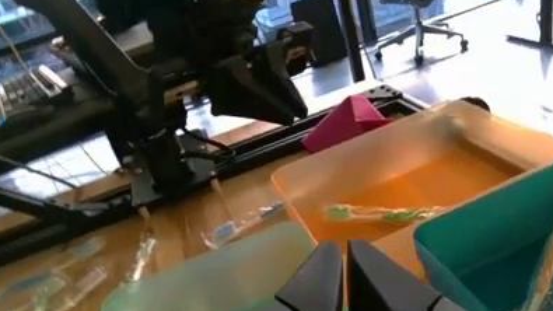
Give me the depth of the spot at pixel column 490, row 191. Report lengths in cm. 37.4
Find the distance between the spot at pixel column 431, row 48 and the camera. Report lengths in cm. 346.3
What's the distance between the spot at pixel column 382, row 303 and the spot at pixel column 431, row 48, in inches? 145.3
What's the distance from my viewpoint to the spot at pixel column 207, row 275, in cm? 42.0
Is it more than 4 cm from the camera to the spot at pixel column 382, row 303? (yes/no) Yes
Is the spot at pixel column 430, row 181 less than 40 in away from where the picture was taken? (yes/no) Yes
